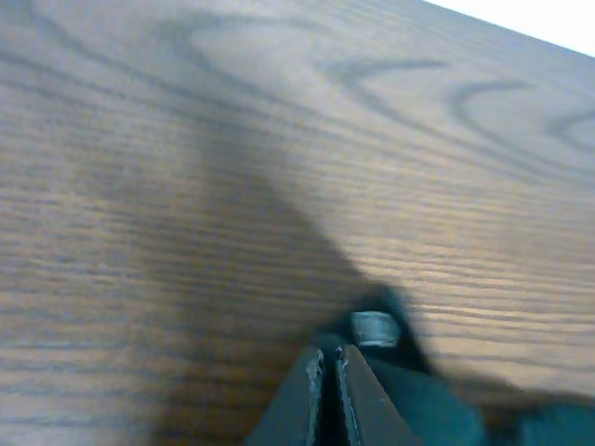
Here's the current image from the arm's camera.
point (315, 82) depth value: 26.9 cm
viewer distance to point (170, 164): 22.3 cm
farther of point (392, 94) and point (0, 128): Point (392, 94)
